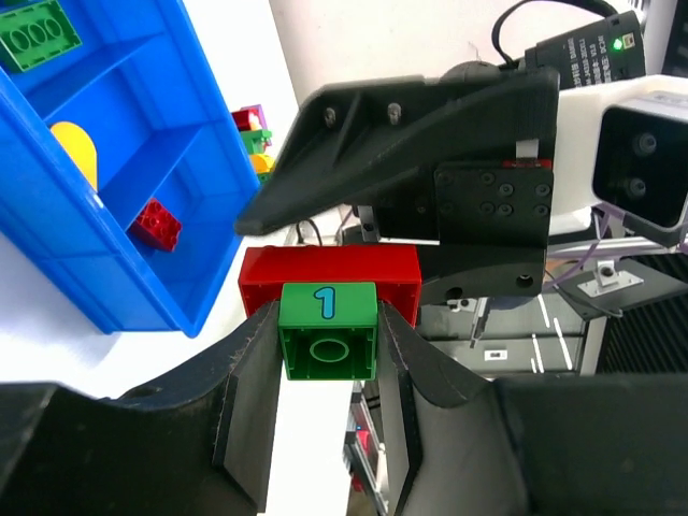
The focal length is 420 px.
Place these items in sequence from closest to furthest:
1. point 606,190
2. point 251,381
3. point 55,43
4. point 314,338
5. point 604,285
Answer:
point 251,381 < point 314,338 < point 606,190 < point 55,43 < point 604,285

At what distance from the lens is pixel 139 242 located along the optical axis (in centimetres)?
38.1

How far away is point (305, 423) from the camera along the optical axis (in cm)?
73.9

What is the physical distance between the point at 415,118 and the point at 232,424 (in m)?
0.135

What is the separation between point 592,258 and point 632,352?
3.546m

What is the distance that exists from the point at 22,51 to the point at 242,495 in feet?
1.069

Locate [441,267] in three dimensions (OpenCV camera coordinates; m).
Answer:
(0.043, 0.004, 0.193)

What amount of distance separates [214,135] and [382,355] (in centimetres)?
35.7

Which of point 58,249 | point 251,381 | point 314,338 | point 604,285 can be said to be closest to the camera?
point 251,381

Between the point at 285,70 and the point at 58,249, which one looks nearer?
the point at 58,249

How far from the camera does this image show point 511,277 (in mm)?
193

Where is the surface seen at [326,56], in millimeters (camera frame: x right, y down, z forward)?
(-43, -397, 824)

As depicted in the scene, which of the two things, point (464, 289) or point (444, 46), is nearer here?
point (464, 289)

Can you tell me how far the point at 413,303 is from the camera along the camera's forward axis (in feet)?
0.502

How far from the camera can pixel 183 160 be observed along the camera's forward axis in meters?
0.433

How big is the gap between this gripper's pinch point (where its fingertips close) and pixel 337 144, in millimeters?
65

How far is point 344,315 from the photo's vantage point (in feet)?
0.437

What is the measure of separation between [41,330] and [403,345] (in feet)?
0.970

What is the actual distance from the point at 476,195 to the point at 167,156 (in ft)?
0.933

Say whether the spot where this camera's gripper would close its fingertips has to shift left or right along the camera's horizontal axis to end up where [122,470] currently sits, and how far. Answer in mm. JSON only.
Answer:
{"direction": "left", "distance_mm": 19}

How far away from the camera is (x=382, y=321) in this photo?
12.2cm

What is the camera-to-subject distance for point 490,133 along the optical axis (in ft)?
0.511

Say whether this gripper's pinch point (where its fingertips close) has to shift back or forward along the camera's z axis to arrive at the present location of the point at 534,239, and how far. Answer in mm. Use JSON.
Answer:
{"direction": "forward", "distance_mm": 44}

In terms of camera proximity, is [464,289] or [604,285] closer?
[464,289]

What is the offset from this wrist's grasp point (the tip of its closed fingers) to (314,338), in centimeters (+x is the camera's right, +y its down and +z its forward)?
(-0.4, 0.8, -1.0)

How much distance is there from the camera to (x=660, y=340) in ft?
11.134

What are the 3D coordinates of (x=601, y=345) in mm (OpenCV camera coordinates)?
(2616, 900, 4312)
